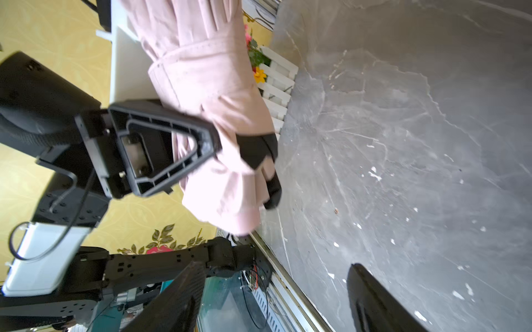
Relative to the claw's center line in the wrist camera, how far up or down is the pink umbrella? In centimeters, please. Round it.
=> 11 cm up.
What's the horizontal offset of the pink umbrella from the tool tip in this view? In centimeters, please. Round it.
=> 5 cm to the left.
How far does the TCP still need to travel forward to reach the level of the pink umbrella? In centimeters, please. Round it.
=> Approx. 7 cm.
